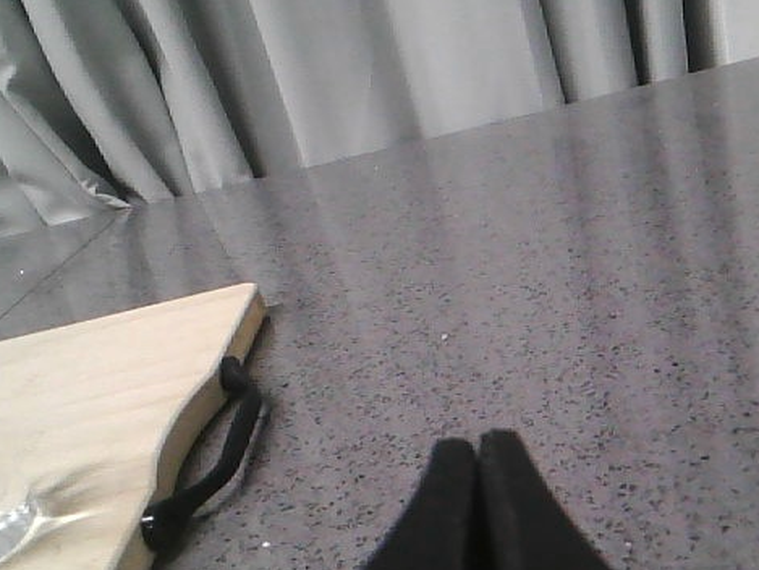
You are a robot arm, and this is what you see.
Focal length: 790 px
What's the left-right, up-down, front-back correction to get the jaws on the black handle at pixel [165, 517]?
left by 10.3 cm; down by 9.5 cm; forward by 12.0 cm
